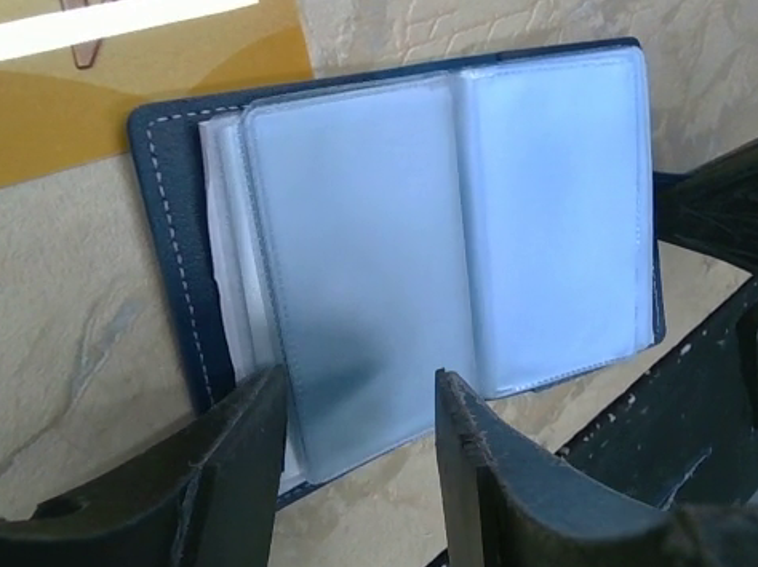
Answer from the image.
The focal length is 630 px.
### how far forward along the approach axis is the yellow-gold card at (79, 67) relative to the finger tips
2.8 centimeters

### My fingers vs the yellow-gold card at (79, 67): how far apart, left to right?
5.1 centimeters left

